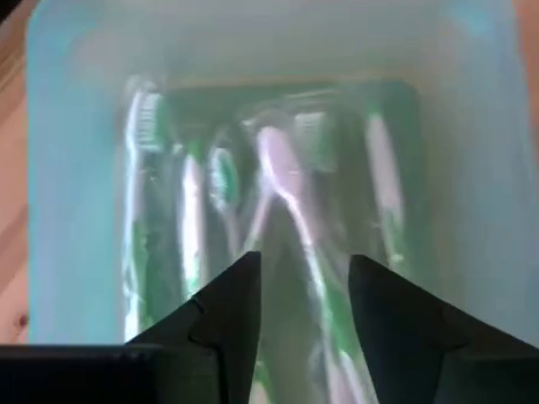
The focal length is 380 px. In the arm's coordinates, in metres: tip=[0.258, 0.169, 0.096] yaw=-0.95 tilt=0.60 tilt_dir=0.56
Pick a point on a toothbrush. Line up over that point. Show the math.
Toothbrush: at (336, 313)
Spot straight below the gripper: (289, 288)
Error right in the picture ≈ 0.021 m
Error up in the picture ≈ -0.012 m
Picture right, in the arm's axes = (cos(yaw), sin(yaw)) = (cos(-0.95), sin(-0.95)) = (0.582, -0.813)
Picture up, in the arm's axes = (-sin(yaw), cos(yaw)) = (0.813, 0.582)
Move = error right × picture right + error up × picture up = 0.021 × (0.582, -0.813) + (-0.012) × (0.813, 0.582) = (0.002, -0.024) m
Target = tip + move = (0.258, 0.169) + (0.002, -0.024) = (0.260, 0.145) m
Length of the move = √(0.002² + (-0.024)²) = 0.024 m
Already lined up (within 0.02 m)? 0.024 ≥ 0.02, so no
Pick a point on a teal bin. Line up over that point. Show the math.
Teal bin: at (438, 44)
Spot straight below the gripper: (289, 288)
Error right in the picture ≈ 0.089 m
Error up in the picture ≈ 0.138 m
Picture right, in the arm's axes = (cos(yaw), sin(yaw)) = (cos(-0.95), sin(-0.95)) = (0.582, -0.813)
Picture up, in the arm's axes = (-sin(yaw), cos(yaw)) = (0.813, 0.582)
Move = error right × picture right + error up × picture up = 0.089 × (0.582, -0.813) + 0.138 × (0.813, 0.582) = (0.164, 0.008) m
Target = tip + move = (0.258, 0.169) + (0.164, 0.008) = (0.422, 0.177) m
Length of the move = √(0.164² + 0.008²) = 0.164 m
Already lined up (within 0.02 m)? 0.164 ≥ 0.02, so no
